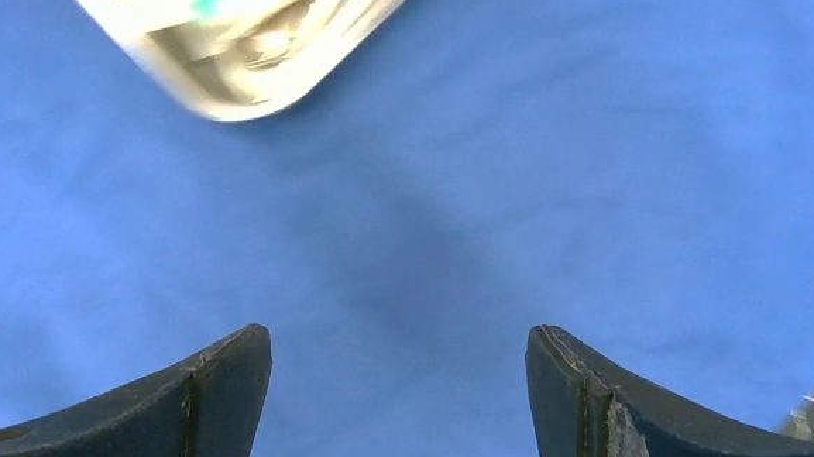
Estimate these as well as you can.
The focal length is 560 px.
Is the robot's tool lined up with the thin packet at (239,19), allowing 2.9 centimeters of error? no
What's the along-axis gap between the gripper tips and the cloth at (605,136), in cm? approximately 12.4 centimeters
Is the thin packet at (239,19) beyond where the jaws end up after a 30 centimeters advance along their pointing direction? no
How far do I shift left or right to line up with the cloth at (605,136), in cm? 9.1 centimeters to the right
